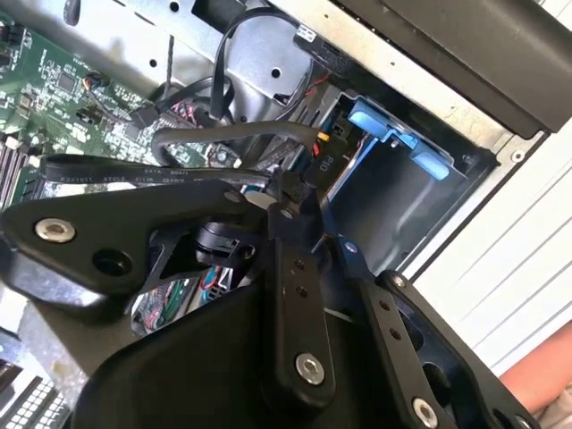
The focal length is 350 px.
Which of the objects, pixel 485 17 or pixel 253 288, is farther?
pixel 485 17

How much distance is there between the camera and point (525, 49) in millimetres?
121

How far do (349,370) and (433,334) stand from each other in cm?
3.4

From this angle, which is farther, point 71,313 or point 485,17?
point 485,17

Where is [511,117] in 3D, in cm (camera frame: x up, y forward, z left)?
(3.6, 13.0, -8.5)

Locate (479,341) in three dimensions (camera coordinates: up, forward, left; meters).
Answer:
(-0.143, 0.390, -0.217)

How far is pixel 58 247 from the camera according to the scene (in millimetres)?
66

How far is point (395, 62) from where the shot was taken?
12.4cm

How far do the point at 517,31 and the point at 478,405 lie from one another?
0.119 metres

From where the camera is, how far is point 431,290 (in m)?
0.363

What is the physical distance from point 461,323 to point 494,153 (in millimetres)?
303

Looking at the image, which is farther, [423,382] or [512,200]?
[512,200]

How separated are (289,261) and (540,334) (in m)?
0.424

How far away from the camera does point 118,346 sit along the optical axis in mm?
64

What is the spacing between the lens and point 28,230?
6.6 cm

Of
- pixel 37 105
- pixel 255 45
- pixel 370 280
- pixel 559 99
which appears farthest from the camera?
pixel 37 105

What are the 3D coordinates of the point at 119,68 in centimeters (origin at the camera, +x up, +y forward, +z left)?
(11.6, 27.9, 13.2)

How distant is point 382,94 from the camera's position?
0.146m

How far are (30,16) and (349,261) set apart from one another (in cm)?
31.0

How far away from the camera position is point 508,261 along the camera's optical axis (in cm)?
34.6

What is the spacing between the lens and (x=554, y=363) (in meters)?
0.463

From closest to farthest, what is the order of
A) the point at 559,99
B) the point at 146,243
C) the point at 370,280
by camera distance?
the point at 146,243
the point at 370,280
the point at 559,99

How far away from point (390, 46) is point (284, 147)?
71mm
